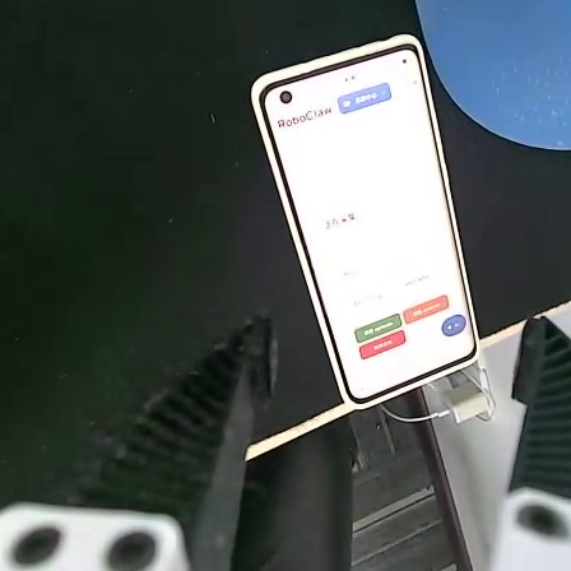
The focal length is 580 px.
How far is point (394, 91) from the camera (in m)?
0.252
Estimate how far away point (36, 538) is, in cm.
7.3
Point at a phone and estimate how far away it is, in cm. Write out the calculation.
Location: (365, 214)
Edge pixels: (331, 56), (426, 383)
Size in the image = sqrt((426 - 331)^2 + (383 - 56)^2) = 341 px
Real size: about 16.5 cm
Distance = focal length * real size / size in the image = 580 * 16.5 / 341 = 28.1 cm
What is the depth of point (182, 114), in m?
0.233
